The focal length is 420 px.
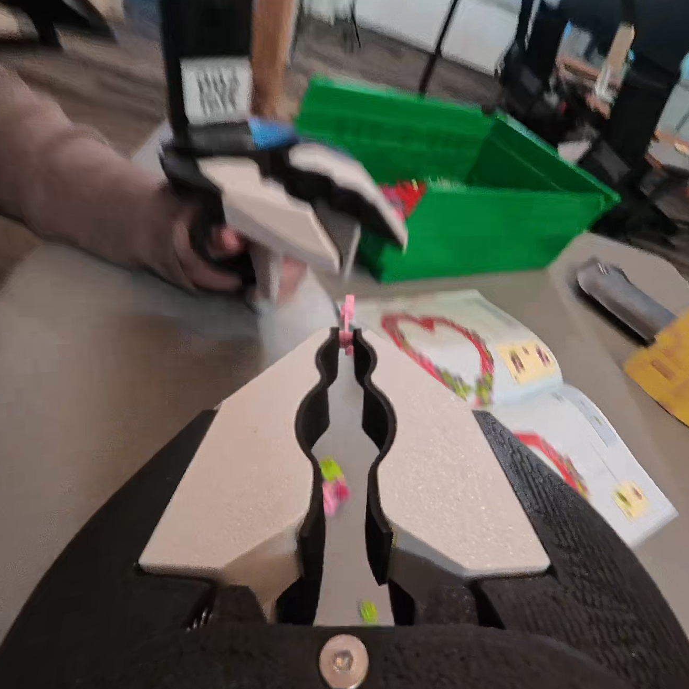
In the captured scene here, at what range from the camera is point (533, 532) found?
0.067 m

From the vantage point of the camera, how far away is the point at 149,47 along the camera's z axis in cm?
304.6

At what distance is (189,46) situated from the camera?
227 mm

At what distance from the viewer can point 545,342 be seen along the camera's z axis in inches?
16.23

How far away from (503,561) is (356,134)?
50.3 centimetres

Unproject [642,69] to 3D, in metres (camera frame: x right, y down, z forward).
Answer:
(1.380, -1.268, 2.032)

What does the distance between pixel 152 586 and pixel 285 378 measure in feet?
0.181

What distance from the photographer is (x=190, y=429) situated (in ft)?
0.297

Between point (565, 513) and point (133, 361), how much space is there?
0.828 feet

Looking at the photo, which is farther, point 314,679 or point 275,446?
point 275,446

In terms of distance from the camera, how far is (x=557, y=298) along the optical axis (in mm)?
484

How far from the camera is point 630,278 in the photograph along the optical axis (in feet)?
1.951

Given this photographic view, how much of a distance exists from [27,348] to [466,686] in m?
0.281

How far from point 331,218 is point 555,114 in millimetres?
3635

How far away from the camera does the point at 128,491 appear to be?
0.248 feet

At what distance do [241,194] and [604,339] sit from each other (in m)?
0.424

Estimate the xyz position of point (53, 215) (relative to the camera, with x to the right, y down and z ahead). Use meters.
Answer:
(-0.204, -0.090, 0.304)

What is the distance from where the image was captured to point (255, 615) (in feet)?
0.184

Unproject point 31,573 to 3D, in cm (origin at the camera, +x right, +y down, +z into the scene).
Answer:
(-13.0, 9.6, 17.1)
